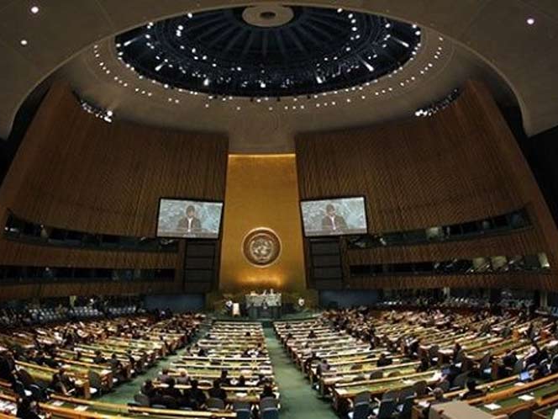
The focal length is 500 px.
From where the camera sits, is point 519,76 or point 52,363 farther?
point 519,76

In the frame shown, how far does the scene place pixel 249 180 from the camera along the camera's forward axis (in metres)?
39.3

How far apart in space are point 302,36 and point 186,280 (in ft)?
58.2

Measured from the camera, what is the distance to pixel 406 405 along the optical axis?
10058mm

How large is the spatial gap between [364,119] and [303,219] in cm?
753

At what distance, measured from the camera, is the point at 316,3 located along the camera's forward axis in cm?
1676

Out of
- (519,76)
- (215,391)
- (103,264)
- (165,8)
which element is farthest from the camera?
(103,264)

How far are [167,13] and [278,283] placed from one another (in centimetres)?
2597

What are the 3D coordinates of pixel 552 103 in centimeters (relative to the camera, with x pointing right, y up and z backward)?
(1119, 432, -2044)

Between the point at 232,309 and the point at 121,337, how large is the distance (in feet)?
45.4

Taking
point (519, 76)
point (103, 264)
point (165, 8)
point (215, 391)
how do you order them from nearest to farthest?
point (215, 391) < point (165, 8) < point (519, 76) < point (103, 264)

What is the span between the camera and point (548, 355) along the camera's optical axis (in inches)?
483

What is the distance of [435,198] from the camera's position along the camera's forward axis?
3004 centimetres

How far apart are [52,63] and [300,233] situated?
2489 cm

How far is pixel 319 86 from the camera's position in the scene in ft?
93.5

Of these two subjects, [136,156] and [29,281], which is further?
[136,156]

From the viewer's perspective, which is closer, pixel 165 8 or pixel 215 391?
pixel 215 391

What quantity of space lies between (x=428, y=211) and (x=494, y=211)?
5.01m

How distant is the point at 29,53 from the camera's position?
1657 cm

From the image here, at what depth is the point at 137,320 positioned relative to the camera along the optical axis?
89.4ft

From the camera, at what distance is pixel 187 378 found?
12618 millimetres

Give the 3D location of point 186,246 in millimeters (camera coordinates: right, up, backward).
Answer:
(-6335, -2492, -33812)

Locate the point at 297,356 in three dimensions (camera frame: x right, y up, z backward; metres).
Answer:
(0.65, -5.04, -17.09)
